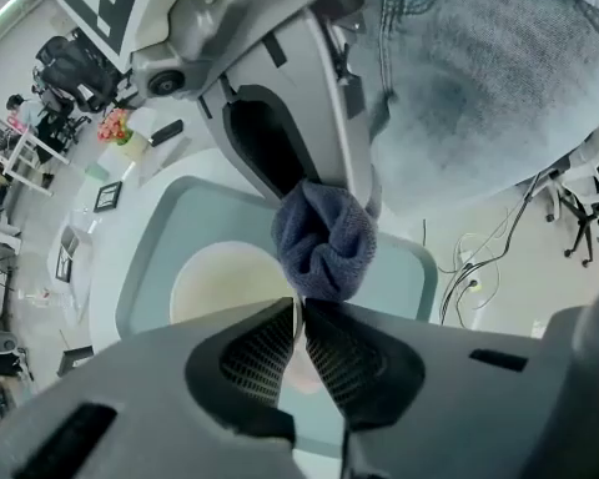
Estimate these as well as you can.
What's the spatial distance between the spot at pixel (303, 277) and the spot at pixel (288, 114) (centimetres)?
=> ~8.5 centimetres
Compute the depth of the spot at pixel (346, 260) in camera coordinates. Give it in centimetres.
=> Roughly 8.9 centimetres from the viewpoint.
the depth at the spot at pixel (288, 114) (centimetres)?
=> Approximately 8.2 centimetres.
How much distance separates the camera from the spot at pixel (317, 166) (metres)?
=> Looks like 0.097 metres.
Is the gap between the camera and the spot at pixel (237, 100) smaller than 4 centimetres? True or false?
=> false
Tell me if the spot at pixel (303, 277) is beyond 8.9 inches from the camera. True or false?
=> false
